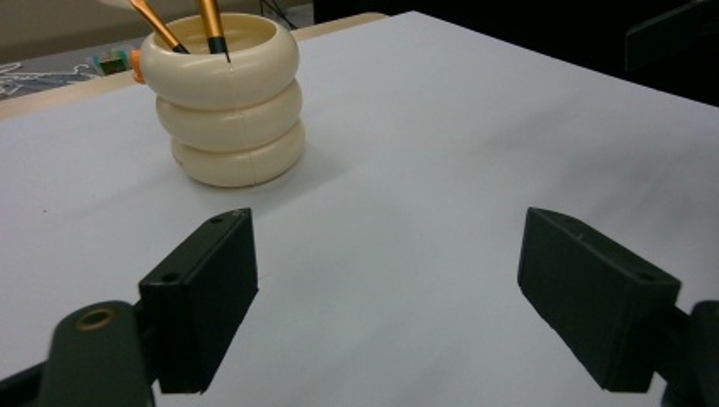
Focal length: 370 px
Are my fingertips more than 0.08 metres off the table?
Yes.
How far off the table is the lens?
0.186 metres.
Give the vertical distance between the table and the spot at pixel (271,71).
0.087 metres.
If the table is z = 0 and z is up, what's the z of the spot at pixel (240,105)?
0.071 metres.
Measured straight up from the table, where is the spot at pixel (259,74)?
0.088 metres.
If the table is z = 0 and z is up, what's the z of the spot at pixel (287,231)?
0.000 metres.
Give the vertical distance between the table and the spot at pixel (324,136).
0.000 metres.
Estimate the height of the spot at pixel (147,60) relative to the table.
0.093 metres.
